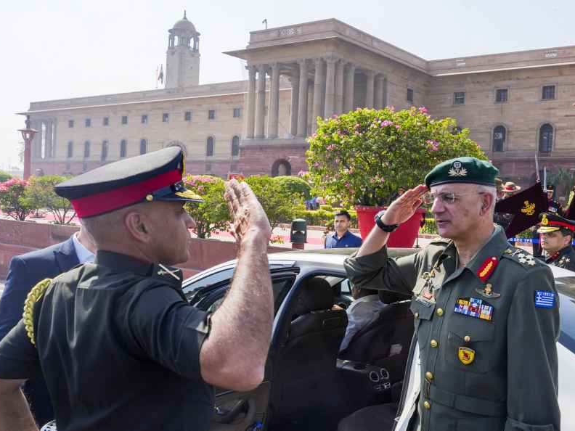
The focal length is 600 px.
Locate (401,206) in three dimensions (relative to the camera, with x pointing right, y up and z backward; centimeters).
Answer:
(56, 4, -293)

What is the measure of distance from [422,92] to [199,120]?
2656 centimetres

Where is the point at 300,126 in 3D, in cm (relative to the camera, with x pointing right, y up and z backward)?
(109, 762, -5124)

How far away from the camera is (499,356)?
2.20 meters

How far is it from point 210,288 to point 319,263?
900mm

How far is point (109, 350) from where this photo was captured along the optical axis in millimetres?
1597

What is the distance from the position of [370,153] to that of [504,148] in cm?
4553

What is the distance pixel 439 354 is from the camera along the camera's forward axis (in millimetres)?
2368

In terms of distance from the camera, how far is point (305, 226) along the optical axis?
40.2 ft

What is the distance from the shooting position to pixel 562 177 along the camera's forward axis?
42895 millimetres

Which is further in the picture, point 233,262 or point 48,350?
point 233,262

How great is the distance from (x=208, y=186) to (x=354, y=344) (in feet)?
32.1

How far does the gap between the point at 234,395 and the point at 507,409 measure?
5.86 ft

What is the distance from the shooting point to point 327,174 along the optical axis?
11.8m

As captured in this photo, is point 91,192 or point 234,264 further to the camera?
point 234,264

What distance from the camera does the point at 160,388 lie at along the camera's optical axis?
163 cm

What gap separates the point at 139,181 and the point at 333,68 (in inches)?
1852

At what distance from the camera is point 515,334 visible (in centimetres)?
211

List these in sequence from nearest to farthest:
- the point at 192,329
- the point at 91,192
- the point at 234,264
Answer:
the point at 192,329, the point at 91,192, the point at 234,264

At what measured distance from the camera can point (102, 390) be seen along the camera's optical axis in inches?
64.1

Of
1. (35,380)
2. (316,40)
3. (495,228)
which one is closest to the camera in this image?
(495,228)

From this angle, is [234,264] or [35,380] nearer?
[35,380]

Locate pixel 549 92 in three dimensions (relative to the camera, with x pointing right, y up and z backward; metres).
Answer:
(22.35, 10.51, -50.56)
